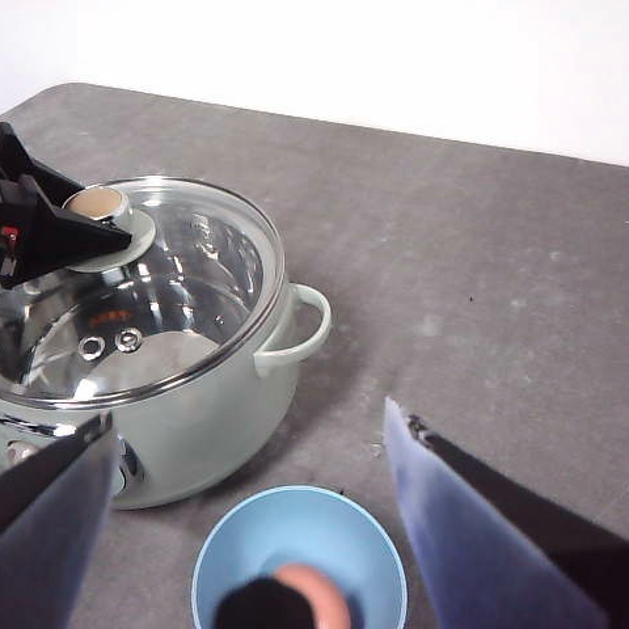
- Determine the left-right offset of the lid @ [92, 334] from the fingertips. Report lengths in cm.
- From here, 14.1 cm to the left.
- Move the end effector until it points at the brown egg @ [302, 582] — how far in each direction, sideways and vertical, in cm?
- 2.8 cm to the right and 20.2 cm down in the gripper frame.
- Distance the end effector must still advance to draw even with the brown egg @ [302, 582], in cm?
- Around 15.3 cm to go.
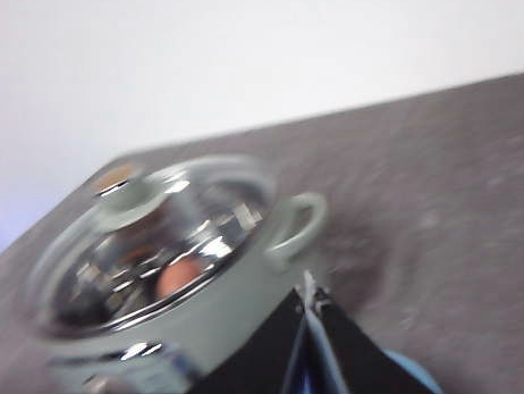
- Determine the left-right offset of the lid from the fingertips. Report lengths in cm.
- From here, 17.8 cm to the left.
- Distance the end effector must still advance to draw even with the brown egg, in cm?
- Around 29.6 cm to go.
